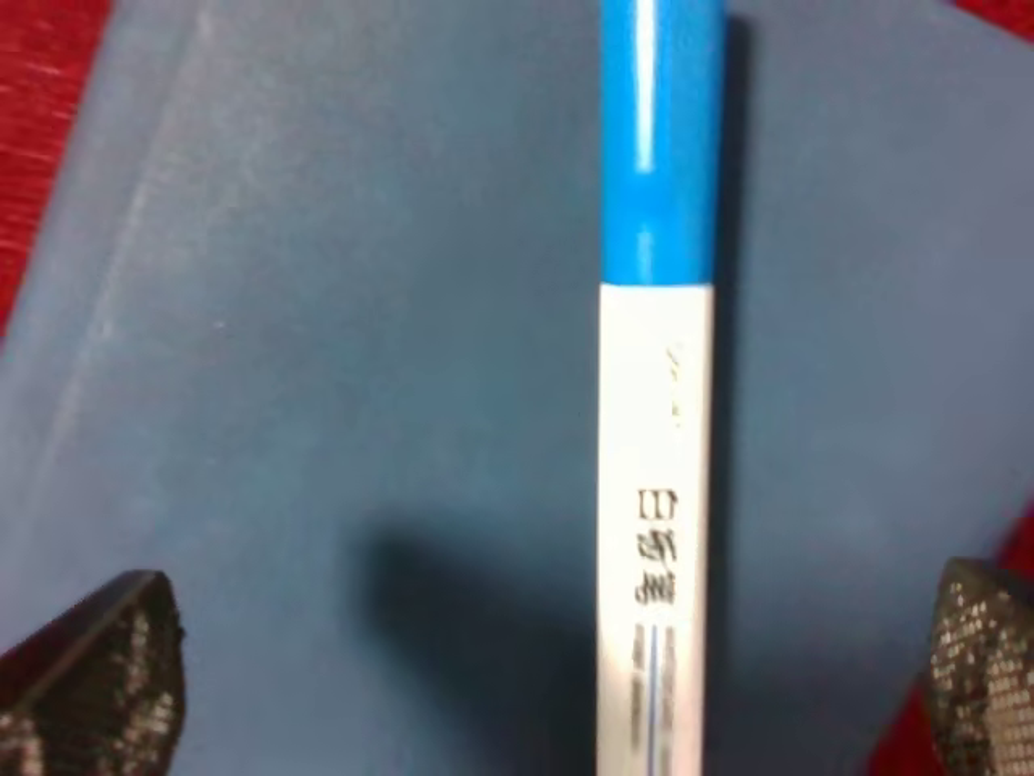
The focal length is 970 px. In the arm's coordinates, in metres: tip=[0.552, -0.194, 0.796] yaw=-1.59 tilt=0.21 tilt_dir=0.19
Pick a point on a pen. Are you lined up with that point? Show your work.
Pen: pixel (663, 44)
Spot straight below the gripper: (552, 543)
Offset right in the image ≈ 0.014 m
Offset up in the image ≈ 0.072 m
Image right, in the arm's axes = (cos(yaw), sin(yaw)) = (cos(-1.59), sin(-1.59)) = (-0.019, -1.000)
Image up, in the arm's axes = (-sin(yaw), cos(yaw)) = (1.000, -0.019)
Move = offset right × image right + offset up × image up = 0.014 × (-0.019, -1.000) + 0.072 × (1.000, -0.019) = (0.072, -0.015) m
Goal = tip + move = (0.552, -0.194) + (0.072, -0.015) = (0.624, -0.209) m
Length of the move = √(0.072² + (-0.015)²) = 0.074 m
Lined up (within 0.02 m)? 0.074 ≥ 0.02, so no
